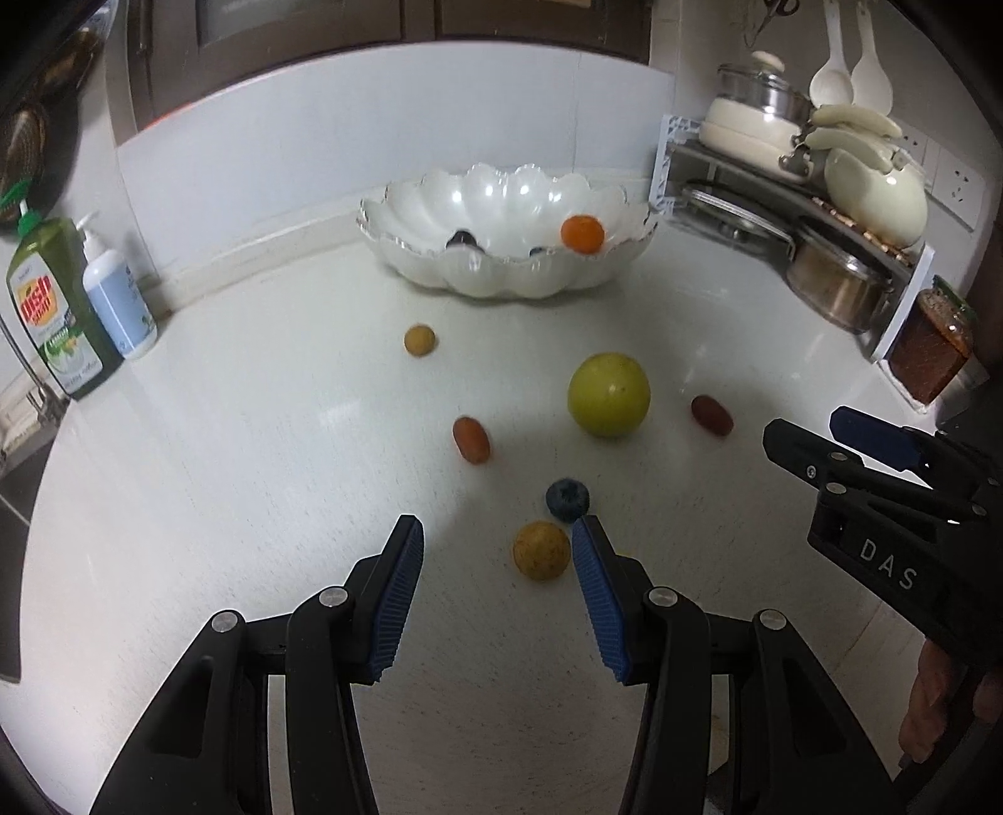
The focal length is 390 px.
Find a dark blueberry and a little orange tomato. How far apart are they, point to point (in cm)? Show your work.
Dark blueberry: at (567, 501), depth: about 18.0 cm
Little orange tomato: at (472, 440), depth: about 20.5 cm
Gap across the image: about 5.4 cm
Depth gap = 20.5 - 18.0 = 2.5 cm
Distance = sqrt(gap across the image^2 + depth gap^2) = sqrt(5.4^2 + 2.5^2) = 6.0 cm
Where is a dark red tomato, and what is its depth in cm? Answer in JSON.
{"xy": [711, 413], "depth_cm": 21.8}
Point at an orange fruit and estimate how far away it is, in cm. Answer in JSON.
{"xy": [583, 235], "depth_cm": 34.0}
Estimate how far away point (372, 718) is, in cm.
12.5
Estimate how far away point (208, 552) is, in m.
0.168
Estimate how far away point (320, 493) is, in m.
0.197
